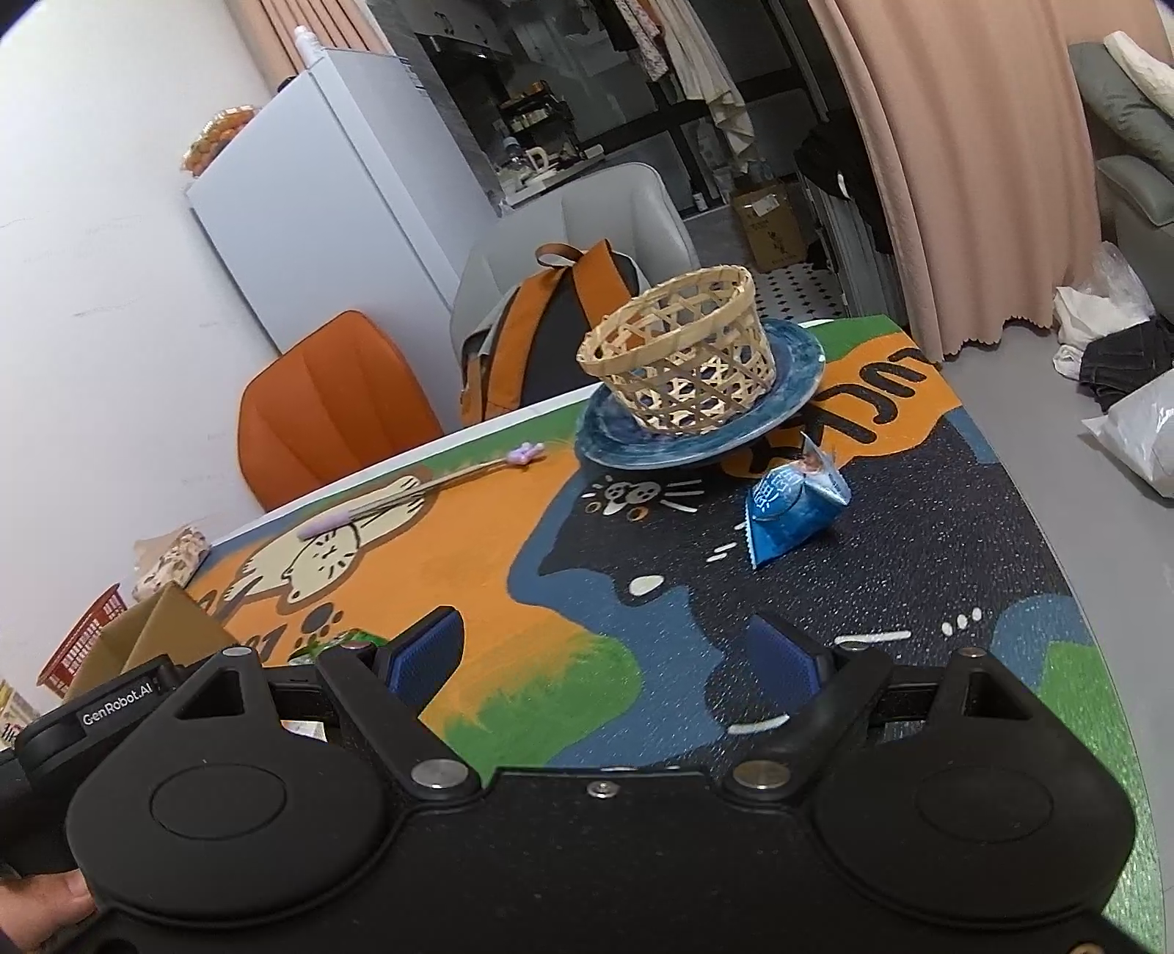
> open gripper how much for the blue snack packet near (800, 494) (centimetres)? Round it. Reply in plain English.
Width-wise, the blue snack packet near (800, 494) comes in at 3 centimetres.
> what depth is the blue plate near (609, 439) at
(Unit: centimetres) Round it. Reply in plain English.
The z-distance from the camera to the blue plate near (609, 439) is 33 centimetres.
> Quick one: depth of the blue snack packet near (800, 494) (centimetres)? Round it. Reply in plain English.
The z-distance from the camera to the blue snack packet near (800, 494) is 22 centimetres.
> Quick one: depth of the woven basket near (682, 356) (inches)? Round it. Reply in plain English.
The camera is separated from the woven basket near (682, 356) by 11 inches.
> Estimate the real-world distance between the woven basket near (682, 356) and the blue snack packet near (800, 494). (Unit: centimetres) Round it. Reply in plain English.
The distance separating the woven basket near (682, 356) and the blue snack packet near (800, 494) is roughly 10 centimetres.
